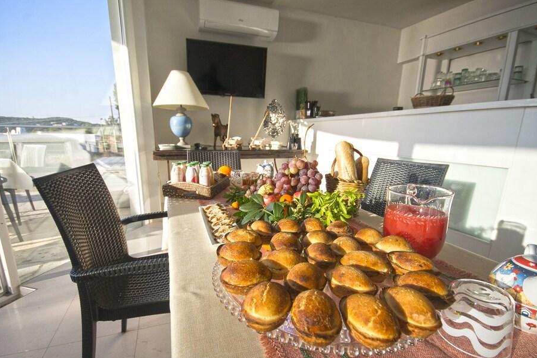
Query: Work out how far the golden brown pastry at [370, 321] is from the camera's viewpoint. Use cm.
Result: 36.6
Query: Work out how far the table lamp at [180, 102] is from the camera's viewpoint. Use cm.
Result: 224.3
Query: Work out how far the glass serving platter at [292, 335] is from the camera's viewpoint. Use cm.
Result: 39.9
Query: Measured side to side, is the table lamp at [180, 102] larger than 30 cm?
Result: yes
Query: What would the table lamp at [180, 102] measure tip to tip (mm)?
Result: 561
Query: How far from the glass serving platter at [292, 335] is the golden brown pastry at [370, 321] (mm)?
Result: 100
